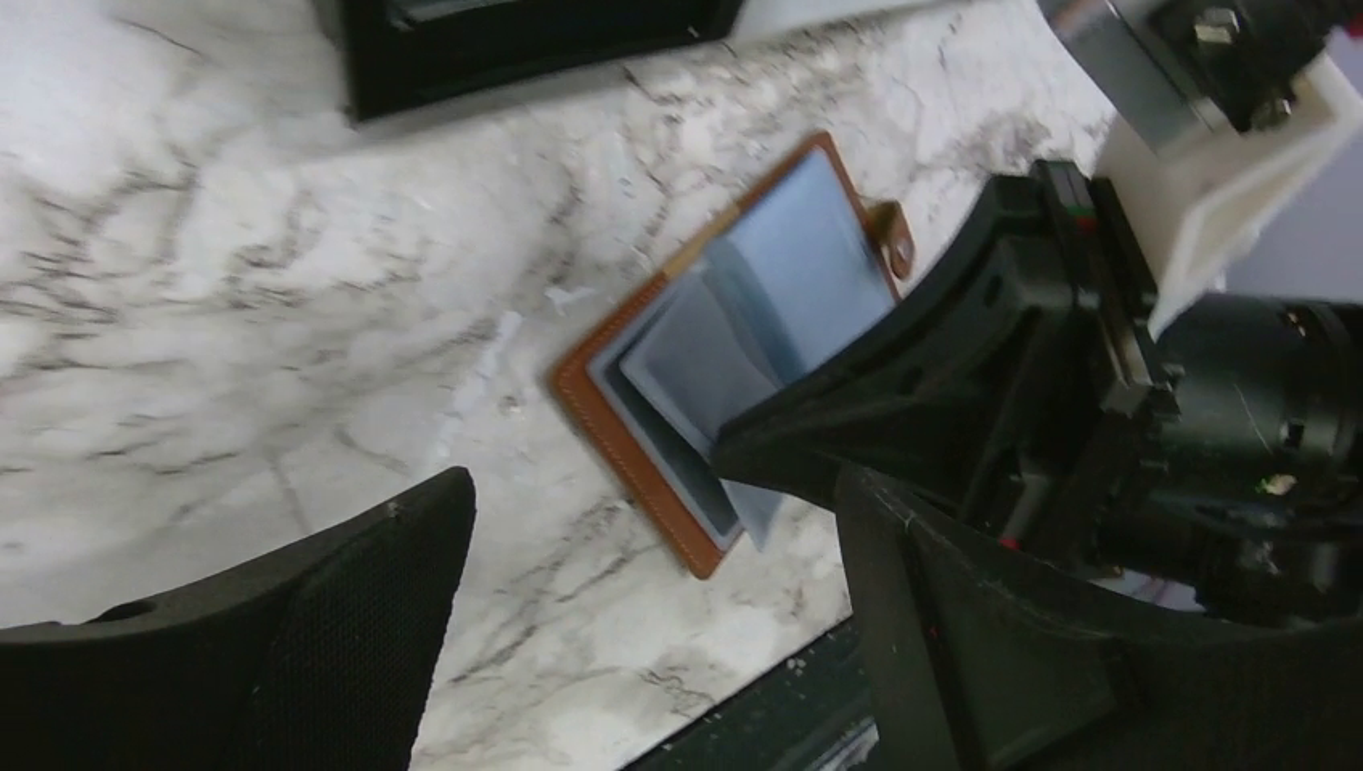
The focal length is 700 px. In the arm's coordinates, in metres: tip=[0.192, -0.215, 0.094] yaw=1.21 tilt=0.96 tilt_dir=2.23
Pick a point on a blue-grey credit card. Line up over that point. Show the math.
Blue-grey credit card: at (693, 357)
Going straight down, the gripper lands at: (496, 430)
Error right in the picture: about 0.073 m
Error up in the picture: about 0.021 m
Picture right, in the arm's axes = (cos(yaw), sin(yaw)) = (cos(1.21), sin(1.21)) = (0.353, 0.936)
Picture up, in the arm's axes = (-sin(yaw), cos(yaw)) = (-0.936, 0.353)
Move = error right * picture right + error up * picture up = 0.073 * (0.353, 0.936) + 0.021 * (-0.936, 0.353) = (0.006, 0.076) m
Target = tip + move = (0.192, -0.215) + (0.006, 0.076) = (0.198, -0.139) m
Length of the move = sqrt(0.006^2 + 0.076^2) = 0.076 m
Lined up already (within 0.02 m)? 0.076 >= 0.02, so no
